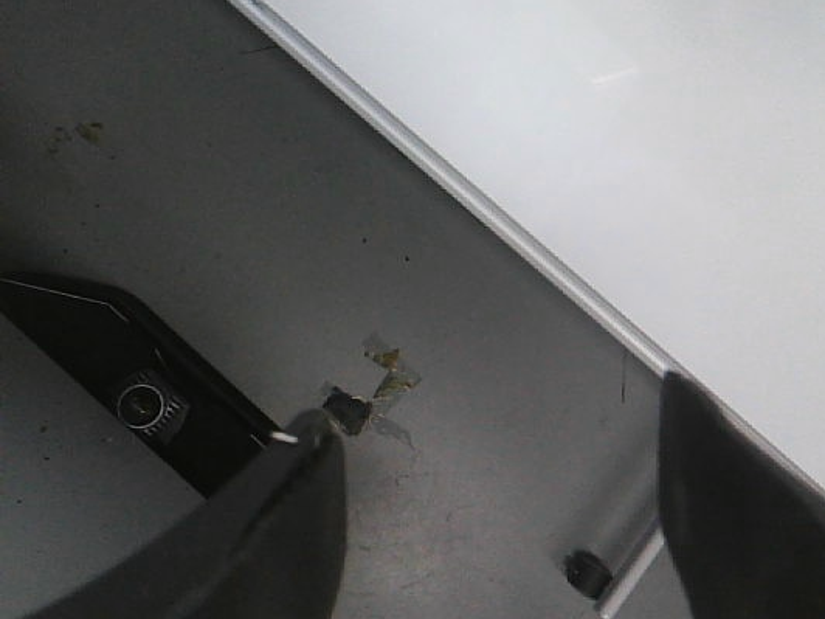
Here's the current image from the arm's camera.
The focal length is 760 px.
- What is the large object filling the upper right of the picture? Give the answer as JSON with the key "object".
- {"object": "white board with a silver-grey frame"}
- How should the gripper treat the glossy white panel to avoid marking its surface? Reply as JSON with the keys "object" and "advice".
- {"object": "glossy white panel", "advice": "Hold it by its edge and avoid scraping the white face."}
- In gripper coordinates, how is the whiteboard located at <698, 84> offset from the fingertips? Use mm. A rough figure will do.
- 89 mm right; 20 mm up; 257 mm forward.
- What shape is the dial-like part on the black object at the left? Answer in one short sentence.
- It is round.
